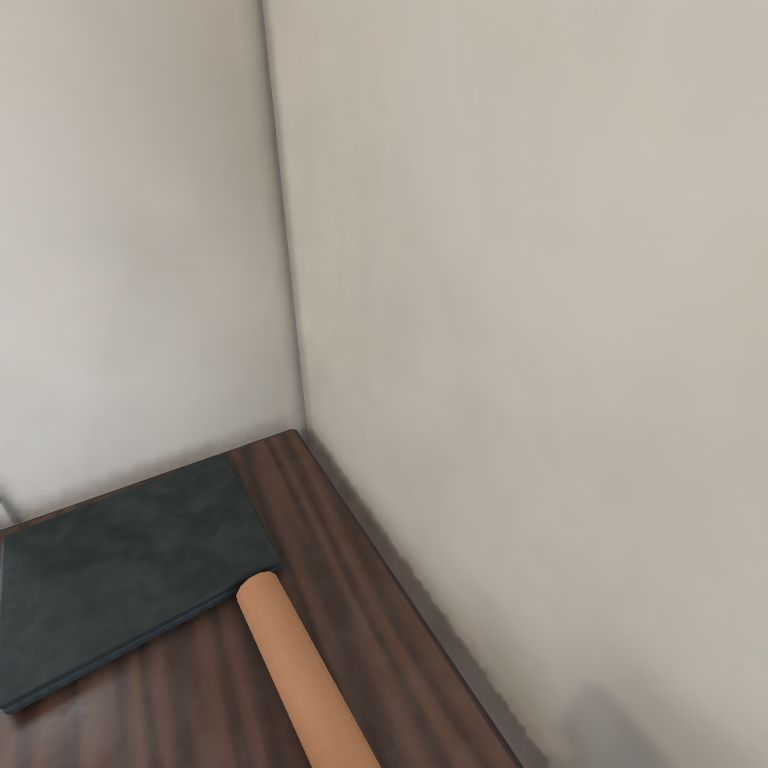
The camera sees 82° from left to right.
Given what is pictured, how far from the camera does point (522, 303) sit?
0.423 meters

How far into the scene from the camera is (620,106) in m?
0.298

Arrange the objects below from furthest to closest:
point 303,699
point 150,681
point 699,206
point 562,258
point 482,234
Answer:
1. point 150,681
2. point 303,699
3. point 482,234
4. point 562,258
5. point 699,206

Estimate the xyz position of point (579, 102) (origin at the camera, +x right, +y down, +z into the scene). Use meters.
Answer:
(0.141, -0.203, 0.321)

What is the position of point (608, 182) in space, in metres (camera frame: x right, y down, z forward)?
(0.161, -0.145, 0.319)

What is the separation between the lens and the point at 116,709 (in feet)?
2.105

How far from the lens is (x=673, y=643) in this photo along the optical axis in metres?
0.385

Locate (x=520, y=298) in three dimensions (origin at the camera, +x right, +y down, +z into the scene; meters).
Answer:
(0.130, -0.081, 0.423)

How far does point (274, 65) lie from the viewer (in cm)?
74.3

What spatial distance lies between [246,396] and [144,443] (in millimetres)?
242

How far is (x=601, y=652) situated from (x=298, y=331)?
0.828 metres

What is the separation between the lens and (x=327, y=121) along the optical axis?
2.112ft

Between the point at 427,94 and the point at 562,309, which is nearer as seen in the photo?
the point at 562,309

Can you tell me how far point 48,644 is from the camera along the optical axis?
0.678m

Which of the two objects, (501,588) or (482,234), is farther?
(501,588)

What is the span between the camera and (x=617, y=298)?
1.112 ft

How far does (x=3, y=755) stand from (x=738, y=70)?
3.391 ft

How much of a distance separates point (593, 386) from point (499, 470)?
184 mm

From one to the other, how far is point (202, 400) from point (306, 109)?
641 millimetres

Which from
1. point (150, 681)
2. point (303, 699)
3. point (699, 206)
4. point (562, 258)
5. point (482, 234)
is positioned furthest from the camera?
point (150, 681)

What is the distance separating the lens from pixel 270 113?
0.800 metres

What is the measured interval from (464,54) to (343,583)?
0.787m
